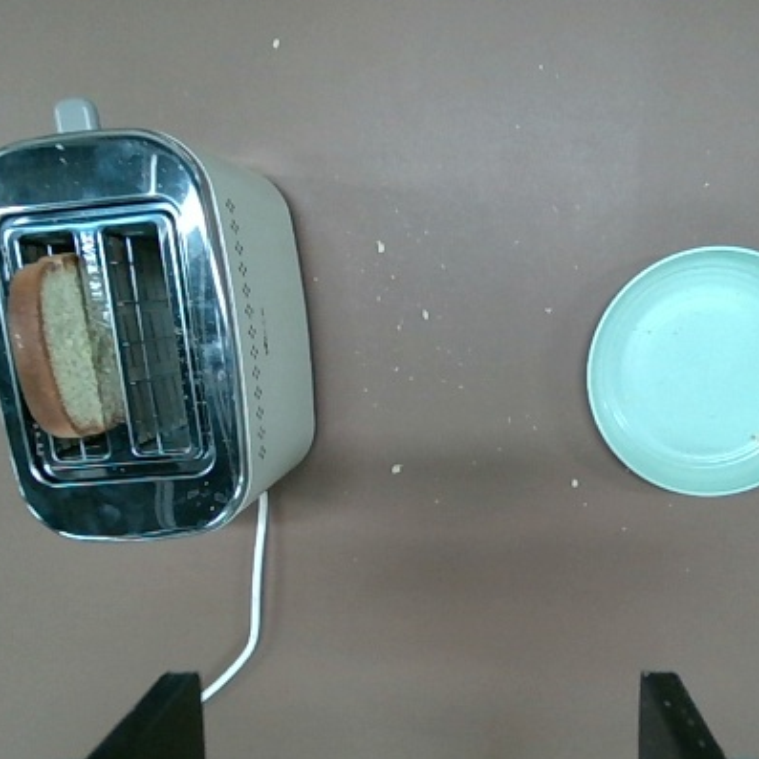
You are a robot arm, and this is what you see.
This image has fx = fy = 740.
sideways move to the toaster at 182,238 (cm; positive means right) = -15.7
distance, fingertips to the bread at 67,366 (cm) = 34.2
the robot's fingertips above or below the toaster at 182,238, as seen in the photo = below
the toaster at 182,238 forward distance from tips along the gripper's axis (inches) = 10.9
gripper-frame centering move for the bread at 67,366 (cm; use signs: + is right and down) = (-21.7, -6.3)
